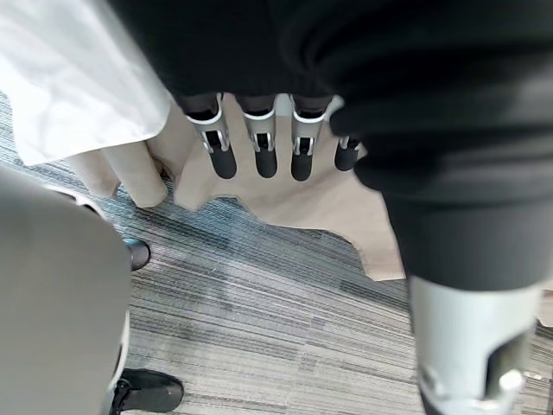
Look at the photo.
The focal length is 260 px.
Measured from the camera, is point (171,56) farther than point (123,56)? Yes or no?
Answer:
No
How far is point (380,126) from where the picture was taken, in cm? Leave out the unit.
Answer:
5.6
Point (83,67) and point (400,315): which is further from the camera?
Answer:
point (400,315)
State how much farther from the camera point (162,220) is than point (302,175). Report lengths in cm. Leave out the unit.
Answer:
37.4
